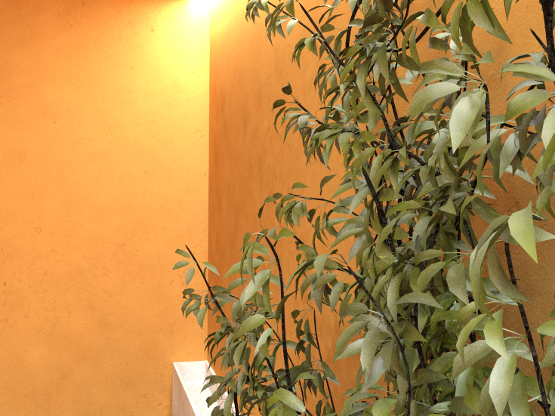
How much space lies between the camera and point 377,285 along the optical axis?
1082 mm

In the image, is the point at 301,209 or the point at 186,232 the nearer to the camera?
the point at 301,209

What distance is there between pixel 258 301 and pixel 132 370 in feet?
12.1

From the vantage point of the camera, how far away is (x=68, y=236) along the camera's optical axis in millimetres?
4551

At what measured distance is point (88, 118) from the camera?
4.54 meters

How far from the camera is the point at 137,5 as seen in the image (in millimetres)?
4579

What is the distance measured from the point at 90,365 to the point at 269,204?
2217mm

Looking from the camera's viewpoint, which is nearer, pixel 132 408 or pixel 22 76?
pixel 22 76

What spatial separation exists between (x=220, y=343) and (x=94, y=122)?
173 cm

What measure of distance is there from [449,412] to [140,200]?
381cm

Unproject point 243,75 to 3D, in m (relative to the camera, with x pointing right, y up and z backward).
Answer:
(-0.19, 0.74, -3.72)

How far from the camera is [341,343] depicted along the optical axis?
94cm

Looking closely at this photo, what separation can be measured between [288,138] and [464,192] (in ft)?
5.99

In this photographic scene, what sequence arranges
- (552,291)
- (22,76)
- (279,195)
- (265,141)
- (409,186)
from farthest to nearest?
(22,76), (265,141), (279,195), (409,186), (552,291)

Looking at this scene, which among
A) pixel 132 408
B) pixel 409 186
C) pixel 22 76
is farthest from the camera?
pixel 132 408

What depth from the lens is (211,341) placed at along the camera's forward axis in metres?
1.92

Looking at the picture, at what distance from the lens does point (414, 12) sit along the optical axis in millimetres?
1793

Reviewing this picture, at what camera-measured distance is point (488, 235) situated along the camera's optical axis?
0.56 metres

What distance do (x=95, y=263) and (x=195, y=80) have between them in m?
1.47

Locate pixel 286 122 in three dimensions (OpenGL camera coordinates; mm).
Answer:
(39, 375, -2931)

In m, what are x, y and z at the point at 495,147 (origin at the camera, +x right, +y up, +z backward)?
(0.34, 0.10, -1.06)

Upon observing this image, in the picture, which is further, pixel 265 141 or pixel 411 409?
pixel 265 141

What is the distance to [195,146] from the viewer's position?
4752mm
